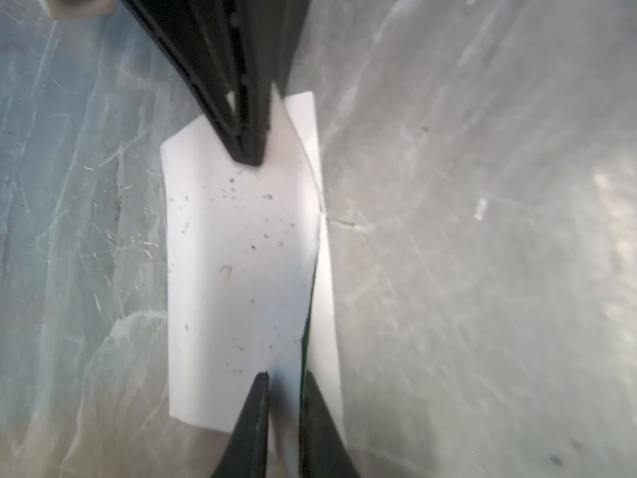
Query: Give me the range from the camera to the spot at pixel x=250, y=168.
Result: 118 millimeters
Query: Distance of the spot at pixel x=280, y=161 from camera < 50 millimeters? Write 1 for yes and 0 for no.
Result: 0
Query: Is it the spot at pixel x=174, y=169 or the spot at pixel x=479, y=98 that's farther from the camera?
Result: The spot at pixel x=174, y=169
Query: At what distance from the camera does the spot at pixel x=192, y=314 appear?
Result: 120 millimeters
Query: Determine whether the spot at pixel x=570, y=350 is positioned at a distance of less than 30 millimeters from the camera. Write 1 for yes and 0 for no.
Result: 0
